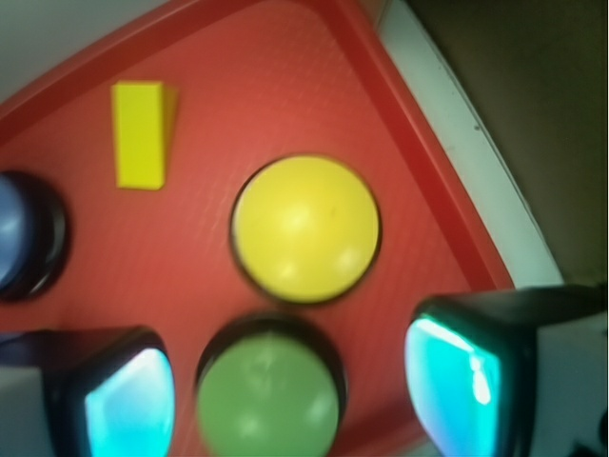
Prompt: Estimate the distance between the camera and the surface at (464, 204). Tell me briefly.
Response: 17.3 cm or so.

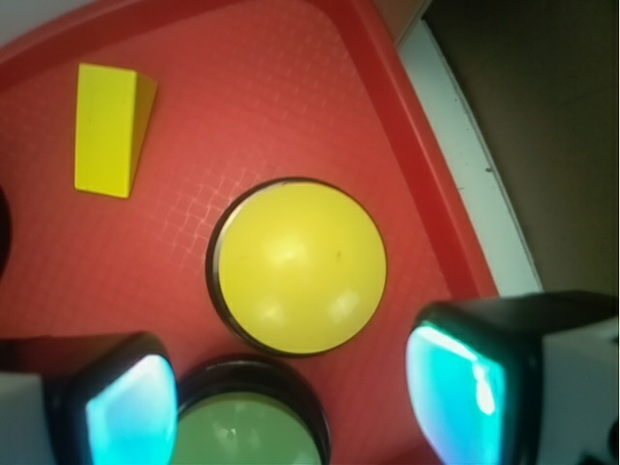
Prompt: Estimate the distance between the camera and the surface at (546, 17). Tell me briefly.
Response: 12.3 cm or so.

